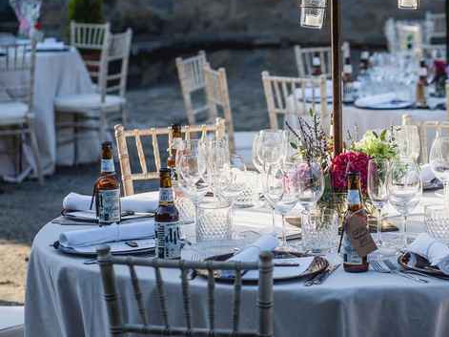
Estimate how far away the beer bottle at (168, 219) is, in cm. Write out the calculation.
Opposite edges: (166, 167), (169, 259)
Physical size ≈ 23.5 cm
Size in the image = √((169 − 166)² + (259 − 167)²) = 92 px
Focal length ≈ 1010 px
Depth = focal length × physical size / size in the image = 1010 × 23.5 / 92 = 258.0 cm
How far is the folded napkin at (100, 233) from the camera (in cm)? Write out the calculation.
Opposite edges: (58, 241), (154, 228)
Physical size ≈ 26.3 cm
Size in the image = √((154 − 58)² + (241 − 228)²) = 97 px
Depth = focal length × physical size / size in the image = 1010 × 26.3 / 97 = 273.8 cm
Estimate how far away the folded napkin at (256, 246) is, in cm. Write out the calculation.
Opposite edges: (229, 261), (274, 234)
Physical size ≈ 13.1 cm
Size in the image = √((274 − 229)² + (261 − 234)²) = 52 px
Depth = focal length × physical size / size in the image = 1010 × 13.1 / 52 = 254.4 cm
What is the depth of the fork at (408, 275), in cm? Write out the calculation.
Opposite edges: (370, 264), (429, 281)
Physical size ≈ 15.1 cm
Size in the image = √((429 − 370)² + (281 − 264)²) = 61 px
Depth = focal length × physical size / size in the image = 1010 × 15.1 / 61 = 250.0 cm
